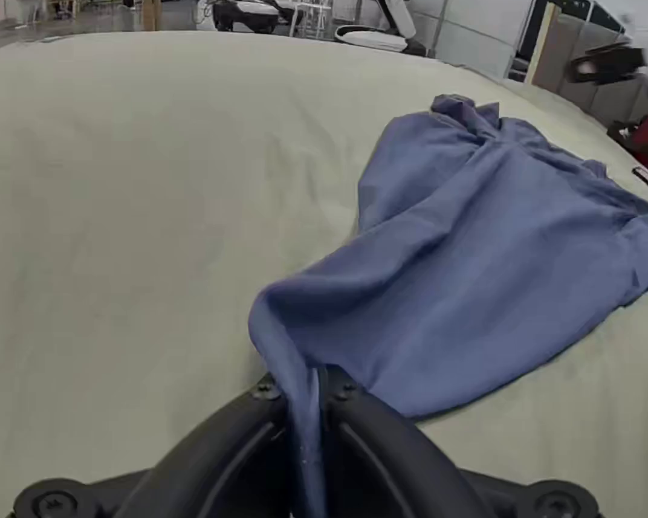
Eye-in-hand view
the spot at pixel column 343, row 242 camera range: 21.3 cm
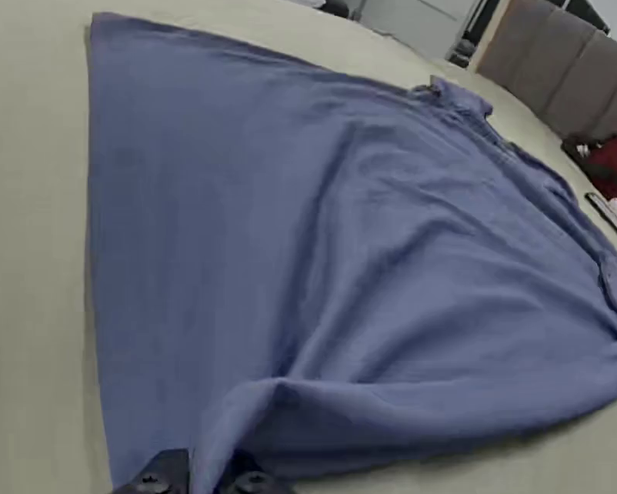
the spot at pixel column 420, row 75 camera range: 82.0 cm
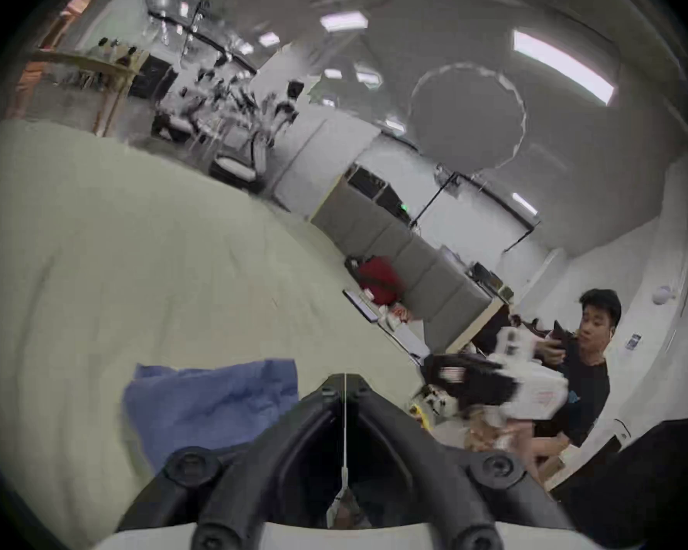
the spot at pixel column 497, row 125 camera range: 94.7 cm
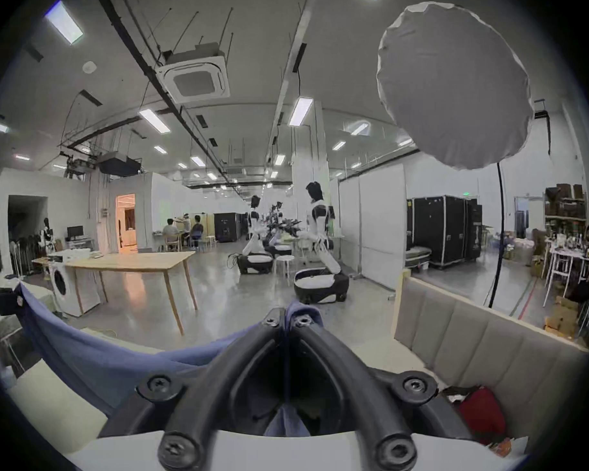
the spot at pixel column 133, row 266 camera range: 124.5 cm
